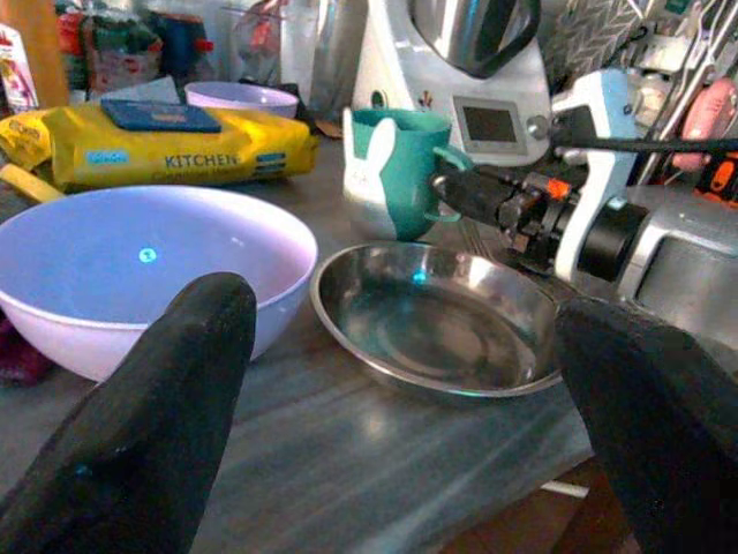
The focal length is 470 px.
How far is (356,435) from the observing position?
0.716ft

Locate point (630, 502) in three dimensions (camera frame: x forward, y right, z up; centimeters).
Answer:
(7.6, 4.2, -3.7)

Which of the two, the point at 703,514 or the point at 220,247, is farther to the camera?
the point at 220,247

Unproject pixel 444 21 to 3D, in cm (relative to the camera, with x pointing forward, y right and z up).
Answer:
(62.3, 9.4, 33.7)

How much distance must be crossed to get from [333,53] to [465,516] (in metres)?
0.693

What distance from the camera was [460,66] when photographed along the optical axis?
2.110 ft

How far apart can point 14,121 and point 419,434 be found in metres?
0.374

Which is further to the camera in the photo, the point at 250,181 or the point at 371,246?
the point at 250,181

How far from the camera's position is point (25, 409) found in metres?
0.200

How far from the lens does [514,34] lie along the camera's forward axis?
2.125ft

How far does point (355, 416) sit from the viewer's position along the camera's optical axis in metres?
0.228

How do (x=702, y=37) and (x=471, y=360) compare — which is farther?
(x=702, y=37)

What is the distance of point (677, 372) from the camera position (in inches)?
2.66

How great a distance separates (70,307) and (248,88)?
1.598 ft

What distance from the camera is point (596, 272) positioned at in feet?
0.841

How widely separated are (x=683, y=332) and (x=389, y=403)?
0.177m

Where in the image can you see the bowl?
(150, 271)

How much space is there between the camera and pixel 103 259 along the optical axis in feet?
0.809
